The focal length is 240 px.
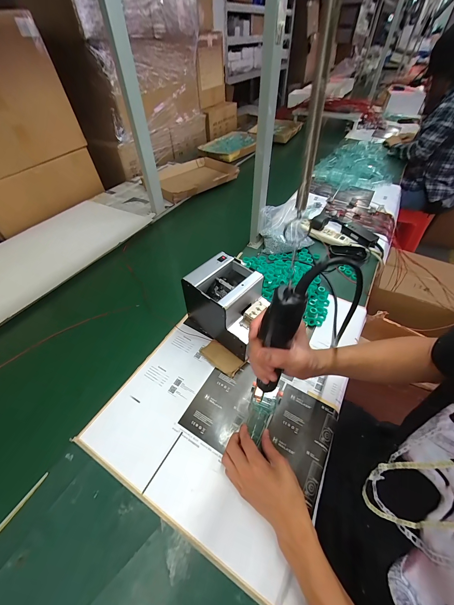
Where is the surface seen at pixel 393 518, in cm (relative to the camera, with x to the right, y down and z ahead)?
(22.3, 29.0, 32.6)

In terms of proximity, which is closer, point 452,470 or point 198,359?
point 452,470

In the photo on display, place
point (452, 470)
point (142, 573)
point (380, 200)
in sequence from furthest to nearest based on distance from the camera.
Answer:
point (380, 200)
point (142, 573)
point (452, 470)

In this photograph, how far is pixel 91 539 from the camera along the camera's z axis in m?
0.362

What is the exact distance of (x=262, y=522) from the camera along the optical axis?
14.83 inches

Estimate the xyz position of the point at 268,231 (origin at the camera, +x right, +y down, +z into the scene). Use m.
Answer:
(0.138, -0.235, 0.806)

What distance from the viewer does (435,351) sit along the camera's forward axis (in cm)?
39.7

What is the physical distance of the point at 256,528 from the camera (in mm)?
373

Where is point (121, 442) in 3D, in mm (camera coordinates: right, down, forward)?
(-192, 255, 442)

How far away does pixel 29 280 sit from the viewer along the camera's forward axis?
0.784 metres

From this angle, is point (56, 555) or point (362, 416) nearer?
point (56, 555)

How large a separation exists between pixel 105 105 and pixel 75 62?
164 millimetres

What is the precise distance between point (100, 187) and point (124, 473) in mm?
1312

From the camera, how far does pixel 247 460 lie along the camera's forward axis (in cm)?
38.2

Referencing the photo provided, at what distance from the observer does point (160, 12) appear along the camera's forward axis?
107.6 centimetres

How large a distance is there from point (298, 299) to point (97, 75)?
1.404 metres

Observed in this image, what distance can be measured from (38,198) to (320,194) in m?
1.262

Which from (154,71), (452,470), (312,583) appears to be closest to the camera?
(452,470)

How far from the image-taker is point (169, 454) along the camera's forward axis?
434mm

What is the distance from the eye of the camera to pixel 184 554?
0.352 meters

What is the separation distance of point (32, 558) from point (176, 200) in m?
1.054

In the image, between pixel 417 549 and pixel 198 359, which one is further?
pixel 198 359

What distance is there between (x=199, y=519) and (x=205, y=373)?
0.237 m
